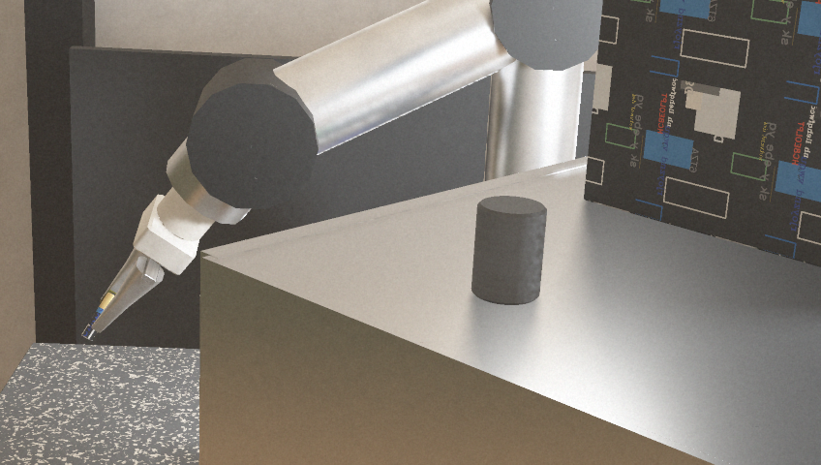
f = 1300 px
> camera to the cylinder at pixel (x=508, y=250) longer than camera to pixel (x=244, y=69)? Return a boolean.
false
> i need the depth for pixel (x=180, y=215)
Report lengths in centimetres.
107 centimeters
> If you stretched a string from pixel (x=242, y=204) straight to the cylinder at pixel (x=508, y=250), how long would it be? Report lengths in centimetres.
57 centimeters
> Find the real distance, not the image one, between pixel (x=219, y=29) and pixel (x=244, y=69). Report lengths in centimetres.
228 centimeters
